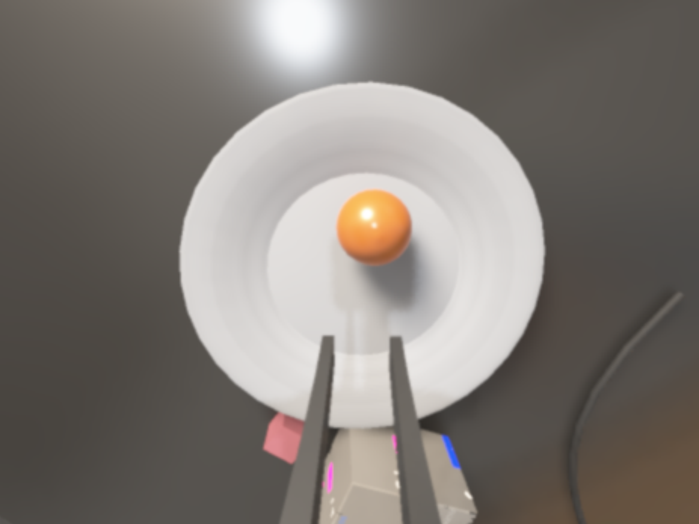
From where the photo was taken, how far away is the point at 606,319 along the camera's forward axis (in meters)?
0.235

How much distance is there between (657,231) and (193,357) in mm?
303

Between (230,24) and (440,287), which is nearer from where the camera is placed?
(230,24)

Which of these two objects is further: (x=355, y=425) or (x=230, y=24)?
(x=355, y=425)

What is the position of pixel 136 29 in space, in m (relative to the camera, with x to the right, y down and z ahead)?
(-0.105, -0.115, 0.175)

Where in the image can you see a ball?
(373, 227)

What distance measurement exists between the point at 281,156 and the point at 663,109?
215 mm

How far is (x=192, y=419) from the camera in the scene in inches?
9.73

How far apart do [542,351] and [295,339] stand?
167mm

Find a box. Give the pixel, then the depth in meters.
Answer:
(375, 493), 0.197 meters

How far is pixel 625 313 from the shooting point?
234 mm

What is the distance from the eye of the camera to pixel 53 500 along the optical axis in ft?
0.867

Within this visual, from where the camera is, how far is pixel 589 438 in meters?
0.266

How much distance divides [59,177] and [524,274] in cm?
26.5

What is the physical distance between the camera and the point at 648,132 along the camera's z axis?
0.652 feet

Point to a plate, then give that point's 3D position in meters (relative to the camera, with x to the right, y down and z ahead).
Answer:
[308, 289], at (-0.025, 0.016, 0.217)

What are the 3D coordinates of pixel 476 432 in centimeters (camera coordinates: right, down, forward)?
(9.3, 12.4, 26.0)

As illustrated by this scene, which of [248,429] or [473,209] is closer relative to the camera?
[473,209]

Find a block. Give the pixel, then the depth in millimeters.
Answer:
[284,437], 228 millimeters

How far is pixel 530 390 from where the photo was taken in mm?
251

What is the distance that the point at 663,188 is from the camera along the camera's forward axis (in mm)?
209
